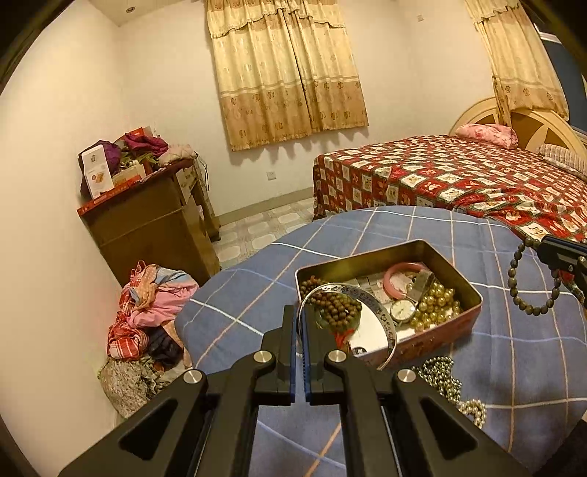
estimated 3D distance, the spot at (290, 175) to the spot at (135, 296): 1898 millimeters
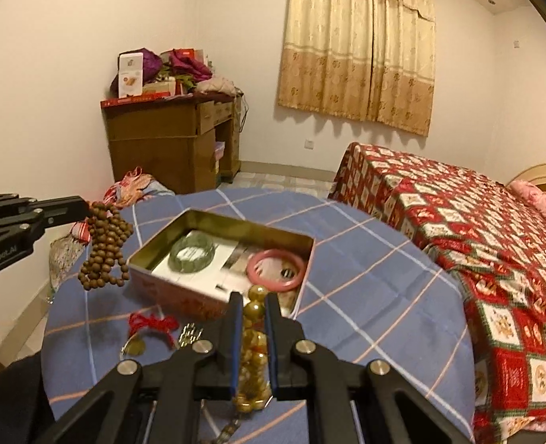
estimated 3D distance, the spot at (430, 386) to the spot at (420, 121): 2460 millimeters
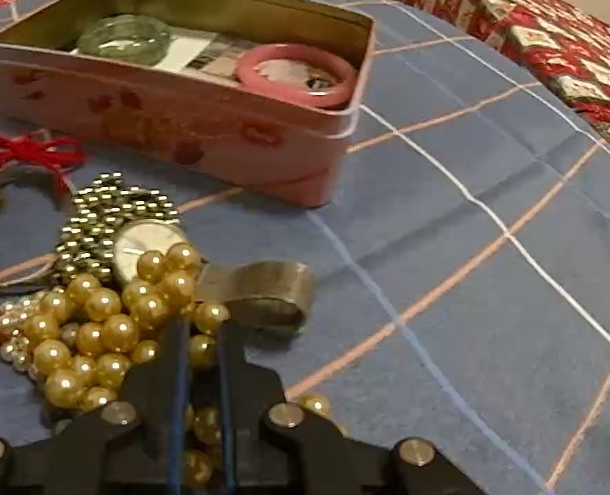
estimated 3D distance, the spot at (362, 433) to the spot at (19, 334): 115 millimeters
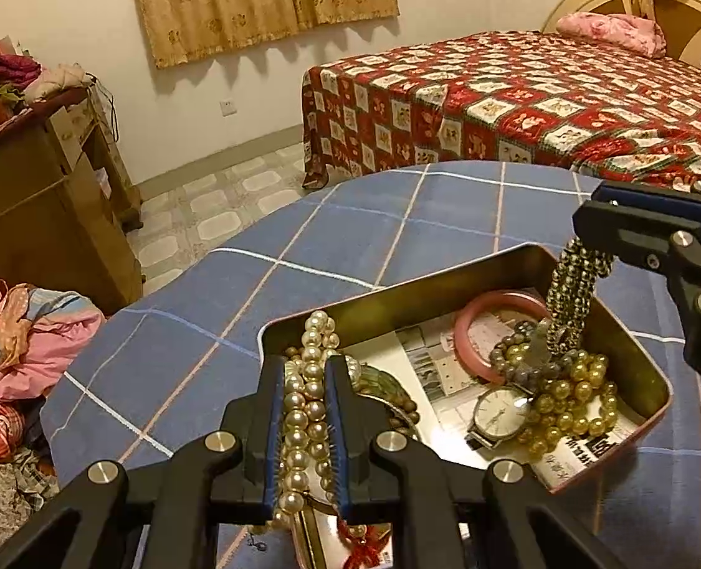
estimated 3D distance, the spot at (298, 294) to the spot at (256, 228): 109 millimeters
